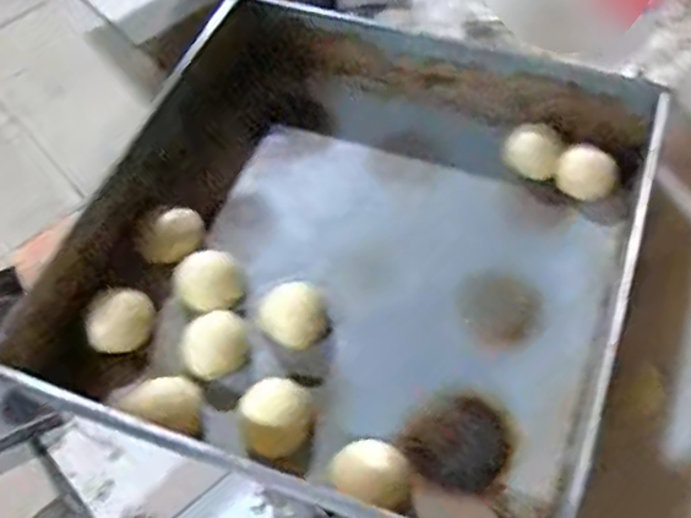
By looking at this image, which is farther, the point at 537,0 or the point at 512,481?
the point at 537,0

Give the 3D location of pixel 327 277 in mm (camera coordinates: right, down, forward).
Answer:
(-15, 16, 631)

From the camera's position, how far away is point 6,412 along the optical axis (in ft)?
5.20

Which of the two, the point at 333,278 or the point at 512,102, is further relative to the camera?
the point at 512,102

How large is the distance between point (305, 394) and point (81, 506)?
44.18 inches

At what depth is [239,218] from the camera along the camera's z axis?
671mm

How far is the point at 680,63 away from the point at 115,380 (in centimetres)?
62.3

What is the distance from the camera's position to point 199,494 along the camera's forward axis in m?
1.48

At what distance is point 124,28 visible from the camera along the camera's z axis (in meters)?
2.39

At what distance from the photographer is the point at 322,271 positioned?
0.63 meters

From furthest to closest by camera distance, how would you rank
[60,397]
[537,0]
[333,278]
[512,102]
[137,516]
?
[137,516] > [537,0] > [512,102] > [333,278] > [60,397]

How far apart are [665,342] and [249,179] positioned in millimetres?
384

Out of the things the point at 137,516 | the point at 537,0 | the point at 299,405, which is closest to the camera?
the point at 299,405

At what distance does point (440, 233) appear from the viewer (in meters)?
0.64

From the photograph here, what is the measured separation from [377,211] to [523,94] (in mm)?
182

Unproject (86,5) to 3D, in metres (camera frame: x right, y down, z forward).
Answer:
(-0.825, -0.807, 2.432)

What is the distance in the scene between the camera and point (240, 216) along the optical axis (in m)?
0.67

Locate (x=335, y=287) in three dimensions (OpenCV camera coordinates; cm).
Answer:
(-0.9, 2.4, 62.5)

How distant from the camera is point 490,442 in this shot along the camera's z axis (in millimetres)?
545

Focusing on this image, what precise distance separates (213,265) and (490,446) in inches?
10.44

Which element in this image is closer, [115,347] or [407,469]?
[407,469]

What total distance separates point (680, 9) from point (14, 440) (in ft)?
4.76

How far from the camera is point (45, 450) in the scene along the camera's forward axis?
4.965ft
